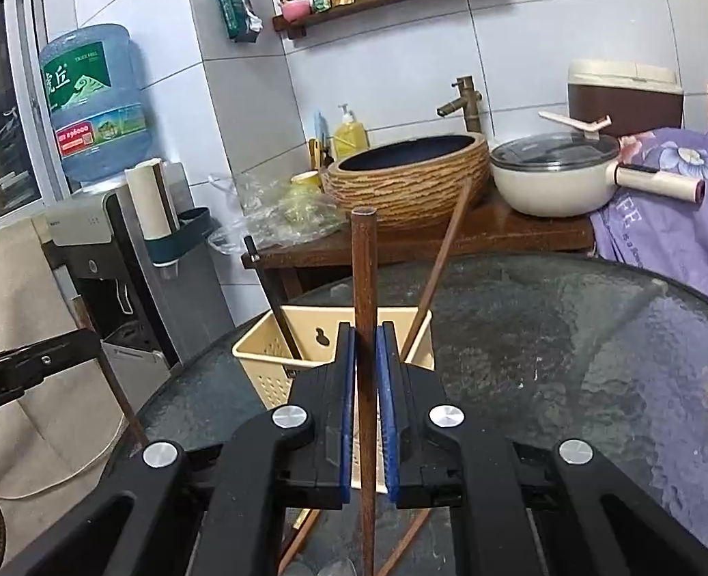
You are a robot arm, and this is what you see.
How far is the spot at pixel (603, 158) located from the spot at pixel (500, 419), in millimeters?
540
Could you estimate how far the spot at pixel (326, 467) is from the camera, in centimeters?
7.4
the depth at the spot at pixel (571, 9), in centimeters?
83.3
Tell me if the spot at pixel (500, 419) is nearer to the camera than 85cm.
yes
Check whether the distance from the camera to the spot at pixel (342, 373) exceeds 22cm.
no
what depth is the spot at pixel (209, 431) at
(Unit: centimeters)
46.8
